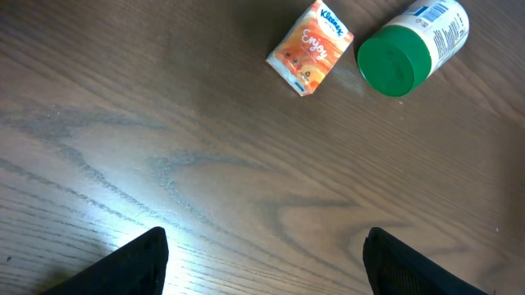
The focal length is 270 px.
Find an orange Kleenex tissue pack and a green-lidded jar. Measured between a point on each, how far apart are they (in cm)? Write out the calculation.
Orange Kleenex tissue pack: pixel (303, 58), depth: about 23.7 cm
Green-lidded jar: pixel (418, 41), depth: about 23.1 cm
Gap in the image plane: about 10.1 cm
Depth gap = 23.7 - 23.1 = 0.6 cm
Total distance = sqrt(gap in the image plane^2 + depth gap^2) = sqrt(10.1^2 + 0.6^2) = 10.1 cm
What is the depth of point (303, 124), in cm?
27.4
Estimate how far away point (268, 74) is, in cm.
26.0
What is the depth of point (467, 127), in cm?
34.0
